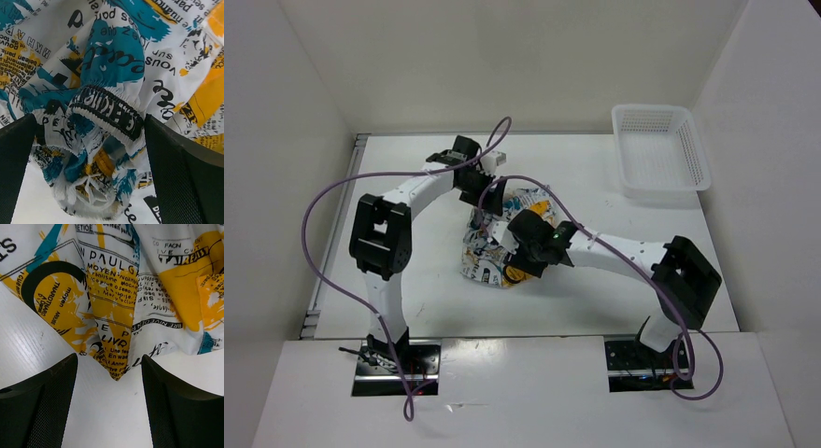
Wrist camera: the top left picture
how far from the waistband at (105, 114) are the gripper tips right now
2.3cm
